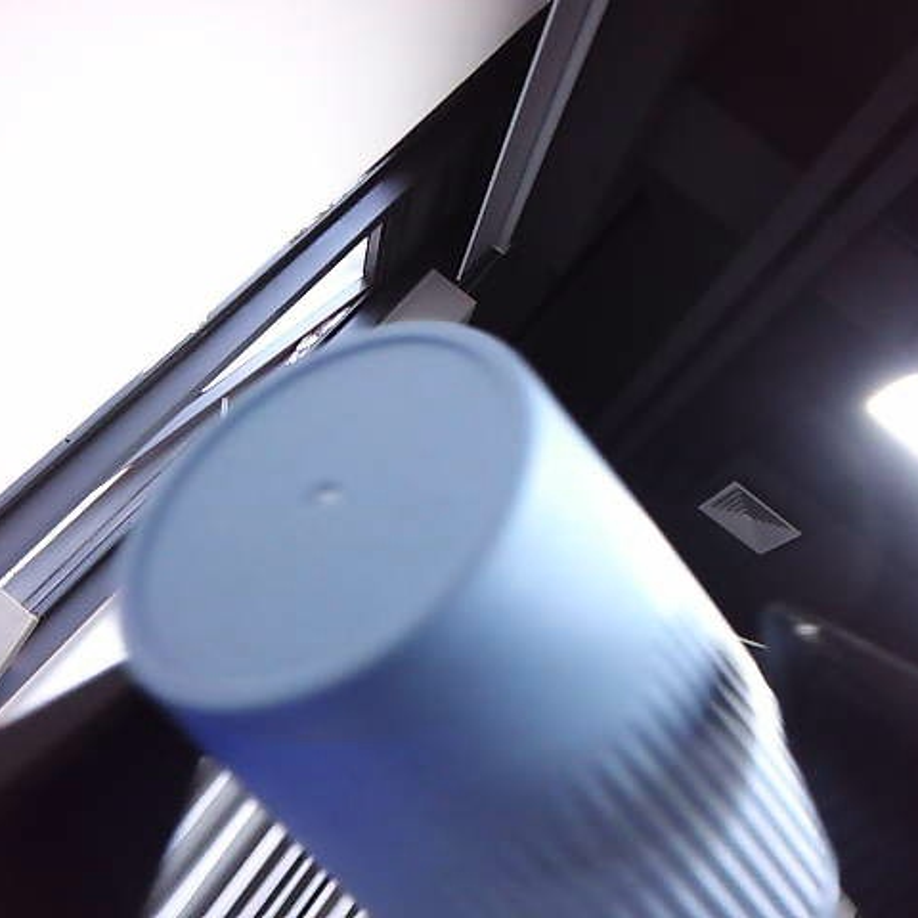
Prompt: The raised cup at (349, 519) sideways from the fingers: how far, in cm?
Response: Left by 1.5 cm.

